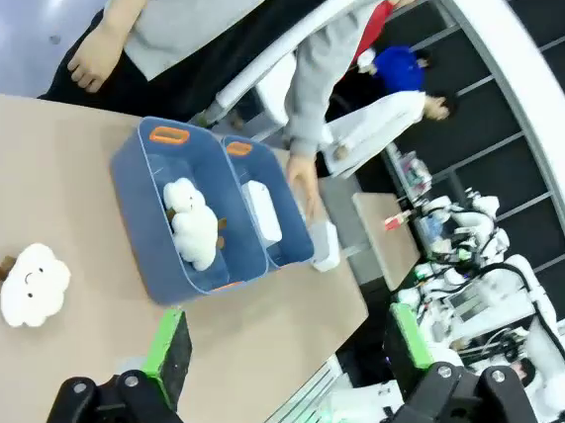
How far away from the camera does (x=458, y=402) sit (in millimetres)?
86

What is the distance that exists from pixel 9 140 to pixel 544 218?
4805 mm

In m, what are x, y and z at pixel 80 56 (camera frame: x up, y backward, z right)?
(0.267, -0.509, -0.347)

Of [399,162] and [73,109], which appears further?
[399,162]

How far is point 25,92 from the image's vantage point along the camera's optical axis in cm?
133.4

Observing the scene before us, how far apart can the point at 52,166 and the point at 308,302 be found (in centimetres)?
63.2

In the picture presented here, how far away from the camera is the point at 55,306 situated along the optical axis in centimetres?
32.6

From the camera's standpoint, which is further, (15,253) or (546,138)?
(546,138)

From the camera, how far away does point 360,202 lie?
1982 mm

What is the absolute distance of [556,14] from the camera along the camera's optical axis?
2.987 metres

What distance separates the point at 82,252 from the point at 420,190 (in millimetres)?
4444

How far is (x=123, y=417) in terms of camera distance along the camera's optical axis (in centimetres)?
8.8

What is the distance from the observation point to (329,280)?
0.988 m

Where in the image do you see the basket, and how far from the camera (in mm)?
(287, 235), 806 mm

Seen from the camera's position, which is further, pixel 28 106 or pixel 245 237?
pixel 245 237

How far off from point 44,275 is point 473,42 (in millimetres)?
4956

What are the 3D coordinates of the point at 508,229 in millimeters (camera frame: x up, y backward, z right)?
(-215, -3868, 2815)

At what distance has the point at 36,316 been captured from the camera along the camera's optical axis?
0.993ft
